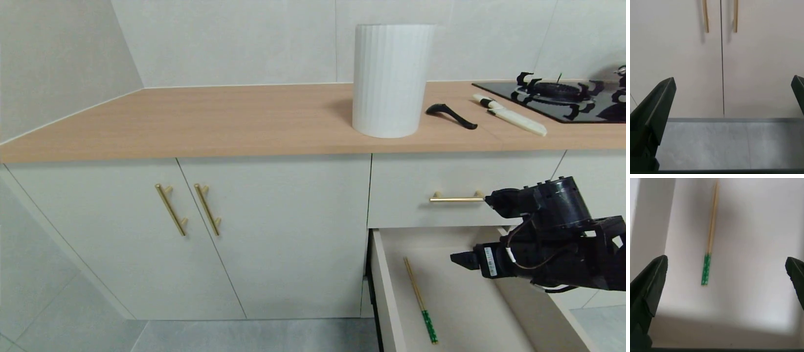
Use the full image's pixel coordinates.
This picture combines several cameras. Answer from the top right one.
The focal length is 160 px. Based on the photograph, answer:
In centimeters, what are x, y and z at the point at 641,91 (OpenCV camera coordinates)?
(-31.3, 1.8, 65.6)

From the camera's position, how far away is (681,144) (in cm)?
78.1

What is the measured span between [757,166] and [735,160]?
0.10 m

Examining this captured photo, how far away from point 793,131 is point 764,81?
0.40 meters

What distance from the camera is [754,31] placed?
0.46m

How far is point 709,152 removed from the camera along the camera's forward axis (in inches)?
29.40

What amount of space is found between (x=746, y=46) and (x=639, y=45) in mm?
346

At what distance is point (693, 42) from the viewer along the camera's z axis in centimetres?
49.9

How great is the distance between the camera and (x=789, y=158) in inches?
28.12

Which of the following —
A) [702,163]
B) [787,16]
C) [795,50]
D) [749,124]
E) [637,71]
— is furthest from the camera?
[749,124]

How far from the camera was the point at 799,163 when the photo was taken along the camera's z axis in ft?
2.28

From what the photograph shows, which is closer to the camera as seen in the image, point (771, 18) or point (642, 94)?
point (771, 18)

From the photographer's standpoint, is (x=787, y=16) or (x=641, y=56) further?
(x=641, y=56)

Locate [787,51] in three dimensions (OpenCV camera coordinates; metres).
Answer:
(0.231, -0.117, 0.506)

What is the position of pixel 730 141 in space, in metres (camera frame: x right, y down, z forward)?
(0.066, 0.275, 0.779)

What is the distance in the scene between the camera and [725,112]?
73.2cm

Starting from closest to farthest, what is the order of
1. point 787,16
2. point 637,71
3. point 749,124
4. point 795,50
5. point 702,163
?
point 787,16, point 795,50, point 637,71, point 702,163, point 749,124

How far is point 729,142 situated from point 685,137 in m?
0.23

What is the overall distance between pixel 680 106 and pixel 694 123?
0.625ft

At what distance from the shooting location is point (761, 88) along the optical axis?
623 millimetres

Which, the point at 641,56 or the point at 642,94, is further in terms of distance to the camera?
the point at 642,94

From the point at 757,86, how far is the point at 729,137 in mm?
331

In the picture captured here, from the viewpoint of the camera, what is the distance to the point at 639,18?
45.3 cm
